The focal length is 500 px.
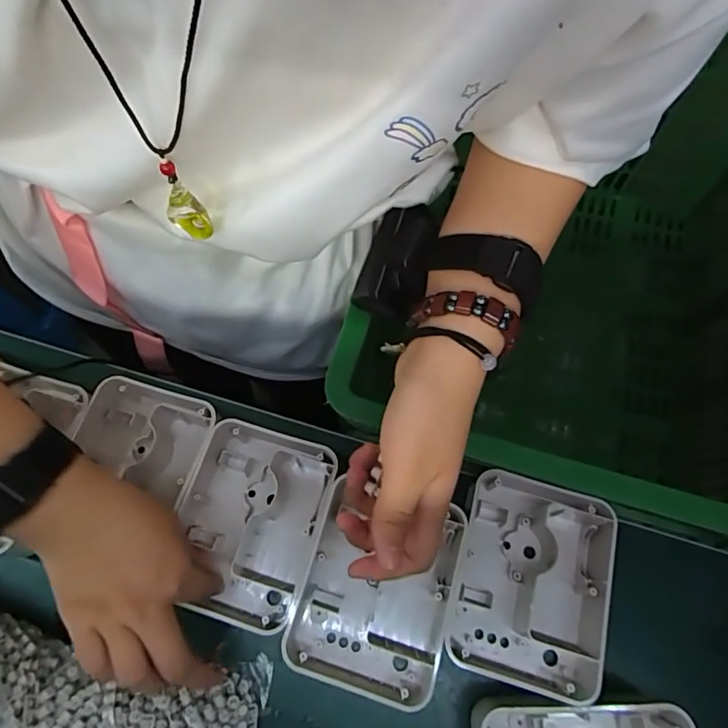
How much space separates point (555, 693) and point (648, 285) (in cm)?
74.3

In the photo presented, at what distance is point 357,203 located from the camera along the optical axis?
8.12 inches

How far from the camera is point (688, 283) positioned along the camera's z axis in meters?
0.81

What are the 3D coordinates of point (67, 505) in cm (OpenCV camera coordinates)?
(-15.4, 7.4, 26.0)

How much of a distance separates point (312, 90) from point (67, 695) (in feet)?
1.14

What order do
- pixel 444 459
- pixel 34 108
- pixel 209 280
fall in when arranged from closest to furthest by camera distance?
pixel 34 108 → pixel 444 459 → pixel 209 280

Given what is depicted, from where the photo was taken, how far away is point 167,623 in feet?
0.94

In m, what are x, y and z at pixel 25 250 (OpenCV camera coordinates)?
(-0.262, -0.088, 0.389)

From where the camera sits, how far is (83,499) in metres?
0.27

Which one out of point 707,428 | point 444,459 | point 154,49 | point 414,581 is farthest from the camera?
point 707,428

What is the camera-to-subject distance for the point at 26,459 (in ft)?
0.82

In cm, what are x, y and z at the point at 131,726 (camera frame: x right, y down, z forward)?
(-13.3, 20.7, 28.7)

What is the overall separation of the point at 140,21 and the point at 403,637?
14.62 inches

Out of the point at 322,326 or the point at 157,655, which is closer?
the point at 157,655

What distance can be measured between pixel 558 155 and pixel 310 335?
22.0 centimetres

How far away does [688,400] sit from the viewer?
0.72m

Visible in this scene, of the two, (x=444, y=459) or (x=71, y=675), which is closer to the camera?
(x=444, y=459)

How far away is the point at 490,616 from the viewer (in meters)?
0.36

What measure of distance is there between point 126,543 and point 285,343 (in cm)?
18.5

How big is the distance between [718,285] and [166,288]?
767 mm

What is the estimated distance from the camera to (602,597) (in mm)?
332

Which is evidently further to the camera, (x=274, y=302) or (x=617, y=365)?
(x=617, y=365)

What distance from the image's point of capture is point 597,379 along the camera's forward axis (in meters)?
0.81
